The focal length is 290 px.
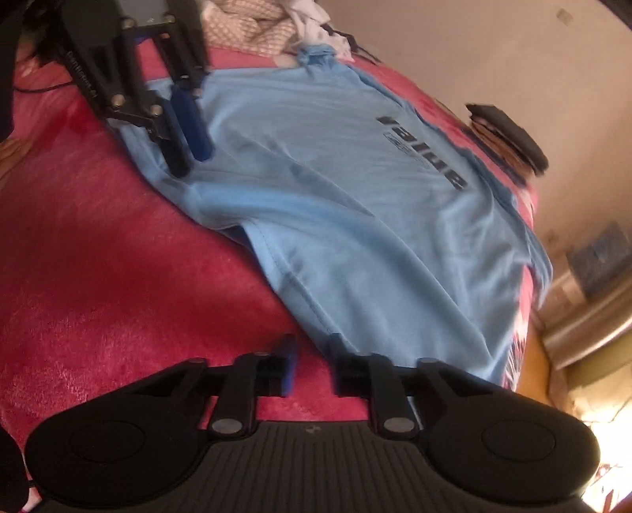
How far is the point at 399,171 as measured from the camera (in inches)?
12.56

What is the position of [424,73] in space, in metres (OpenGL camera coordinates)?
(0.655, 1.153, -1.365)

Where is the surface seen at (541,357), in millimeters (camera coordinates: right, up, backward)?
(1219, -469, -1177)

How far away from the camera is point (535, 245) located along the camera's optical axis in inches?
14.82

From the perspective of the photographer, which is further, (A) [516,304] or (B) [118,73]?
(A) [516,304]

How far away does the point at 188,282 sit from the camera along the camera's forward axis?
0.511 ft

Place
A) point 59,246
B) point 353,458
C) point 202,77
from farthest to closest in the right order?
point 202,77 > point 59,246 > point 353,458

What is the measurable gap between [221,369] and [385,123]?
1.383 ft

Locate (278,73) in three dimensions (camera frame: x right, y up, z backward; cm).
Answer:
(-5.1, 29.0, -36.3)

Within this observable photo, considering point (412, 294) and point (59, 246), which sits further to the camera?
point (412, 294)

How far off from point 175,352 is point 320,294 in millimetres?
92

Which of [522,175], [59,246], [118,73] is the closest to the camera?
[118,73]

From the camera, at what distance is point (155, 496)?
0.100 feet

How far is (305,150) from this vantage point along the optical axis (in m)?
0.27

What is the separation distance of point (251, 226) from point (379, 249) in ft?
0.33

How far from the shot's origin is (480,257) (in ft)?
0.97

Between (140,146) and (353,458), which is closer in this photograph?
(353,458)

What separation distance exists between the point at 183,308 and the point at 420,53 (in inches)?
73.91

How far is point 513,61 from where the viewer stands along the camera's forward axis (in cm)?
99.7

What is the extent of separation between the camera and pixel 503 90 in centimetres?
112.9

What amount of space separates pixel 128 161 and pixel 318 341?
0.20m

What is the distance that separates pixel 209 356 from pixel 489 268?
29.4 centimetres

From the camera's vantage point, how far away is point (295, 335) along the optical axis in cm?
16.4
